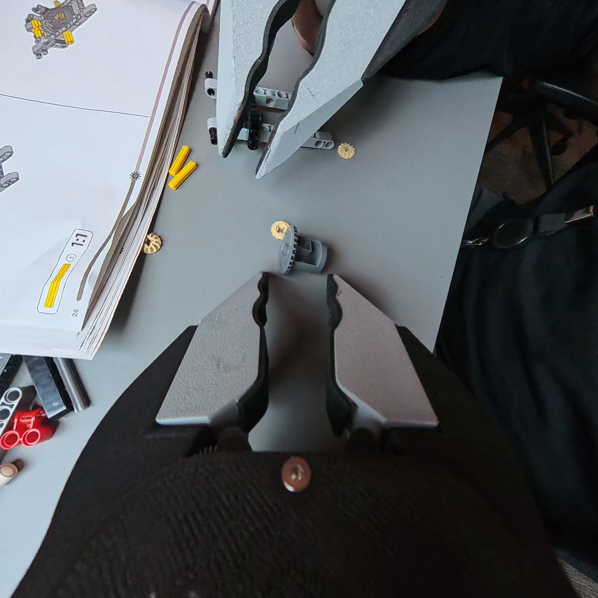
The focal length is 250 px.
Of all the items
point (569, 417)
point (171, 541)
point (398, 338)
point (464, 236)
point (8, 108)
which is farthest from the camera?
point (464, 236)

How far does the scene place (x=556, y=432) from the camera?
18.2 centimetres

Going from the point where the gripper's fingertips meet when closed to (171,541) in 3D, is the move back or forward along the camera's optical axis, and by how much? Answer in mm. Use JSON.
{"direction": "back", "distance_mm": 111}

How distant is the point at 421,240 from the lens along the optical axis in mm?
179

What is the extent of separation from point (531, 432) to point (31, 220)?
0.364m

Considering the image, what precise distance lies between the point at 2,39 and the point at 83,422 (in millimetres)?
246

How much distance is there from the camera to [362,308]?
4.03 inches

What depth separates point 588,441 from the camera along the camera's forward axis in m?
0.167

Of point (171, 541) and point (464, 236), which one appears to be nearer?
point (171, 541)

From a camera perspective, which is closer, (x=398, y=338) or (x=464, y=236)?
(x=398, y=338)

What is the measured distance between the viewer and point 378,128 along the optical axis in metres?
0.200

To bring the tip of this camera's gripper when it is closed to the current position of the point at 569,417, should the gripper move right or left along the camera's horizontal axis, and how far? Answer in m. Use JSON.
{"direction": "right", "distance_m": 0.188}

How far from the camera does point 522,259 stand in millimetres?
210

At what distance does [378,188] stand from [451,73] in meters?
0.142

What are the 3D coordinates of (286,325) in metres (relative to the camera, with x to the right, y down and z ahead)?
(-0.008, 0.016, 0.150)

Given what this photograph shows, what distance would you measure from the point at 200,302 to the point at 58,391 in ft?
0.247

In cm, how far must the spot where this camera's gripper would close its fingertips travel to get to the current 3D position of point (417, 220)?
10.1

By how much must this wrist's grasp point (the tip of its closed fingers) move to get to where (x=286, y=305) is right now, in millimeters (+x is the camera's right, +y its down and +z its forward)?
(-7, 19, 1)

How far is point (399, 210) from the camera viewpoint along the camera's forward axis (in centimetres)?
18.3

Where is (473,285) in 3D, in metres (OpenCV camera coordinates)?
(0.169, -0.013, 0.243)

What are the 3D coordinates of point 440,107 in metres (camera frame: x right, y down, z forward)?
(0.122, -0.165, 0.216)

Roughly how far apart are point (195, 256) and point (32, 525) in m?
0.143

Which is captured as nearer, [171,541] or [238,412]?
[171,541]

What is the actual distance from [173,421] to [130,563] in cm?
2.6

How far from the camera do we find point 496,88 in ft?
0.765

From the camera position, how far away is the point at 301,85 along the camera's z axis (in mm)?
112

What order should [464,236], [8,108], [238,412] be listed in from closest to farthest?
[238,412], [8,108], [464,236]
